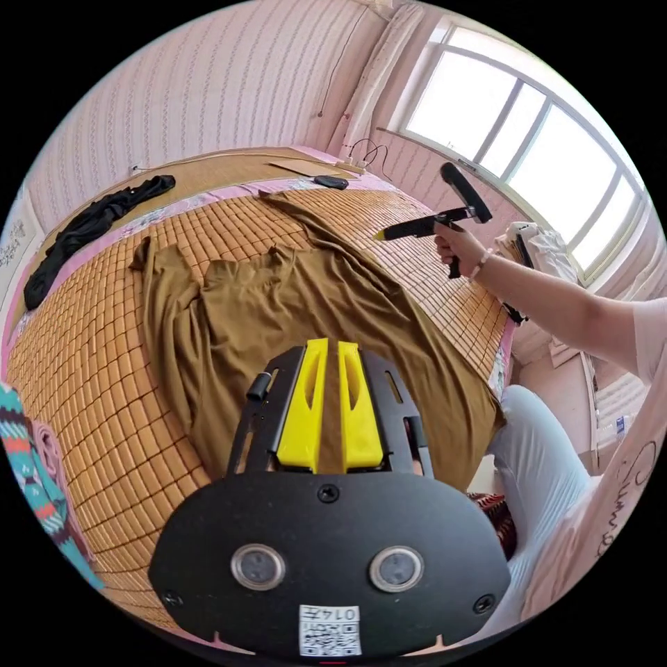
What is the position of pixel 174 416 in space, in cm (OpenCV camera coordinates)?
(-20.5, 9.6, 18.4)

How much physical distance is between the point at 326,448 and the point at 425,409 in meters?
0.168

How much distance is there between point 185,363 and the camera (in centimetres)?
21.9

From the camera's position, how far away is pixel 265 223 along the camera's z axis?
1.419 feet

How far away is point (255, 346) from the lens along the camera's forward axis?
265 millimetres

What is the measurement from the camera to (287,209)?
0.483 meters

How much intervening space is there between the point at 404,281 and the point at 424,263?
0.156 meters

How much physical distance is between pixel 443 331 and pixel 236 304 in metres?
0.409

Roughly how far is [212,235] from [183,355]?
315 millimetres

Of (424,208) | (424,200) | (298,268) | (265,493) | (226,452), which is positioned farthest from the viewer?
(424,200)

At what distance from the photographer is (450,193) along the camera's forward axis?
1.157 m

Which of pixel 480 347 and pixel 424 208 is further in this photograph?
pixel 424 208

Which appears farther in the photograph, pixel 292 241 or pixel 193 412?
pixel 292 241

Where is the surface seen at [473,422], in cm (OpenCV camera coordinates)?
(25.5, 15.2, 29.4)

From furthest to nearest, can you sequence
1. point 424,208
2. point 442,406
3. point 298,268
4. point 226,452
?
point 424,208 > point 298,268 > point 442,406 > point 226,452

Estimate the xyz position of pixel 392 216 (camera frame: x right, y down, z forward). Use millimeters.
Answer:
(218, -490, 666)

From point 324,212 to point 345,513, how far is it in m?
0.668

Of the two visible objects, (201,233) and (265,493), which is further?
(201,233)

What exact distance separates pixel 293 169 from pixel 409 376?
1.054 m

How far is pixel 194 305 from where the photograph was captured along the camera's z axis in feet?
0.857

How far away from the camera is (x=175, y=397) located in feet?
0.634

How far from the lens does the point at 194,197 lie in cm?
45.2

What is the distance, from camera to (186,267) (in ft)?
0.994
